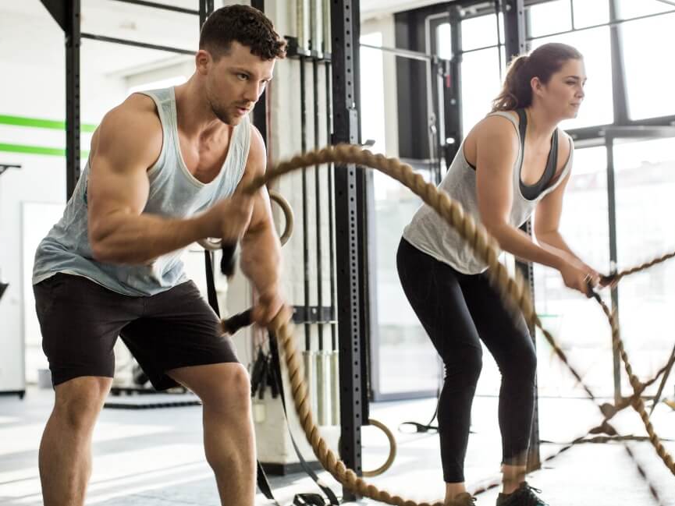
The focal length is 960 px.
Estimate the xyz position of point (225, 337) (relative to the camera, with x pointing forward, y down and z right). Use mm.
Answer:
(2342, 206, -271)

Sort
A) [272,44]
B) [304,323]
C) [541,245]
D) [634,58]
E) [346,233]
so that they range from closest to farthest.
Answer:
[272,44]
[541,245]
[346,233]
[304,323]
[634,58]

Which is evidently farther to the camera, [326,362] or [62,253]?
[326,362]

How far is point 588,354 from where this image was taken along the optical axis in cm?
849

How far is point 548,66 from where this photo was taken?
8.92ft

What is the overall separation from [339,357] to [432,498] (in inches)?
29.1

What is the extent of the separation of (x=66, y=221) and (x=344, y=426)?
53.3 inches

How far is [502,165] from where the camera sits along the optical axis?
2561 millimetres

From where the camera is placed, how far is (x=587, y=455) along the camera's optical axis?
449 cm

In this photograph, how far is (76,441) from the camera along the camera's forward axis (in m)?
2.04

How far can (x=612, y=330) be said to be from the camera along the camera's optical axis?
2.25 meters

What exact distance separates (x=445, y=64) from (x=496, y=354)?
4.39 m

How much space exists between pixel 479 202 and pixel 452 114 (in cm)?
378

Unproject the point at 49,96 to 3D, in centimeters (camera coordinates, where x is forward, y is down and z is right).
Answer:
(1080, -174, -320)

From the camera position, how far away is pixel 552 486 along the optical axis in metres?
3.68

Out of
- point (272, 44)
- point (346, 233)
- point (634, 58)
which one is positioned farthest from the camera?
point (634, 58)

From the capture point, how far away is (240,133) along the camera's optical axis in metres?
2.20

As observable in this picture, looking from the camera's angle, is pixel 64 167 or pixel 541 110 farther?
pixel 64 167

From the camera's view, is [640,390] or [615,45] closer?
[640,390]

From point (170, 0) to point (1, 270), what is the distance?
369 cm

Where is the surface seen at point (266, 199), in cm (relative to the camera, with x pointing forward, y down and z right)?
(226, -13, -17)

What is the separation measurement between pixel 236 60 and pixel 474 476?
2.59 metres

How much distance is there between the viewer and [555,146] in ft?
9.34
